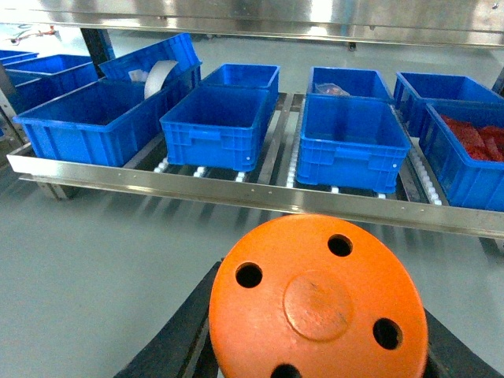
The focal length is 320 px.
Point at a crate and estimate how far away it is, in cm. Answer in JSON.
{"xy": [352, 127], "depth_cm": 137.3}
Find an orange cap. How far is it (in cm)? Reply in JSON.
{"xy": [313, 301], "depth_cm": 6.6}
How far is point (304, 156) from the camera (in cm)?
99.9
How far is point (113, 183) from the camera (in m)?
1.125
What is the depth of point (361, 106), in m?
1.310
